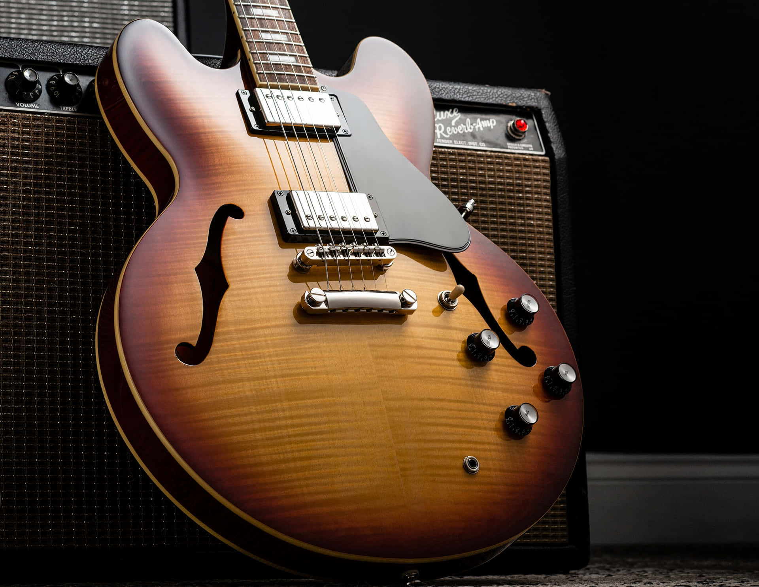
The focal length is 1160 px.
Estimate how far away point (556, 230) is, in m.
1.25
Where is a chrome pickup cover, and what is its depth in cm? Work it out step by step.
Position in the image: (334, 210)
Opposite edges: (293, 203), (374, 218)
Size in the image = sqrt((374 - 293)**2 + (218 - 203)**2) = 82 px
True size ~ 6.9 cm
Distance = focal length * true size / size in the image = 1160 * 6.9 / 82 = 97.6 cm
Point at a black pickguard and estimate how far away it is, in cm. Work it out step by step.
Position in the image: (397, 184)
Opposite edges: (327, 89), (452, 252)
Size in the image = sqrt((452 - 327)**2 + (252 - 89)**2) = 205 px
True size ~ 18.1 cm
Distance = focal length * true size / size in the image = 1160 * 18.1 / 205 = 102.4 cm
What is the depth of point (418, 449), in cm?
87.2
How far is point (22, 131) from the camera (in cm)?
108.2
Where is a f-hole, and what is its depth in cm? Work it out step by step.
Position in the image: (209, 287)
Opposite edges: (194, 364), (226, 203)
Size in the image = sqrt((226 - 194)**2 + (364 - 203)**2) = 164 px
True size ~ 12.6 cm
Distance = focal length * true size / size in the image = 1160 * 12.6 / 164 = 89.1 cm
